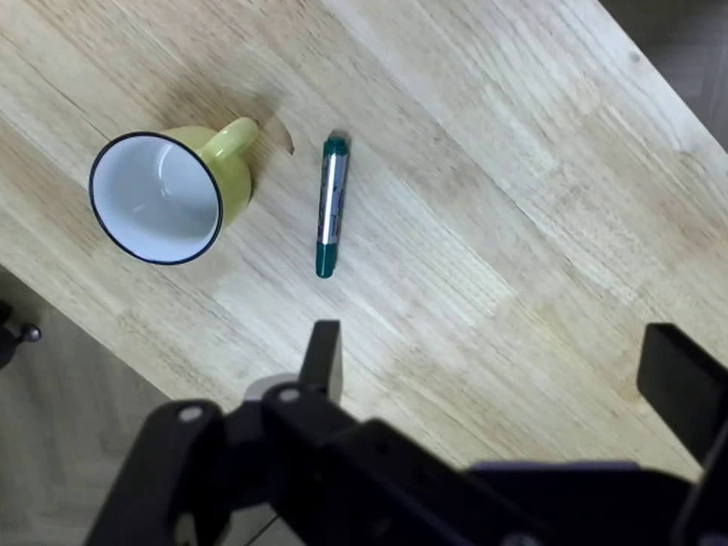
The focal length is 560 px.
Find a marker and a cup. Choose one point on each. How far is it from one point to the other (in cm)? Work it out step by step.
Marker: at (334, 149), depth ≈ 43.3 cm
Cup: at (169, 175), depth ≈ 46.2 cm
Gap across the image ≈ 14.1 cm
Depth gap = 46.2 - 43.3 = 2.9 cm
Straight-line distance = √(gap across the image² + depth gap²) = √(14.1² + 2.9²) = 14.4 cm
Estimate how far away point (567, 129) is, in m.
0.428
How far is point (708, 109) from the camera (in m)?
1.061
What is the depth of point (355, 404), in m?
0.541
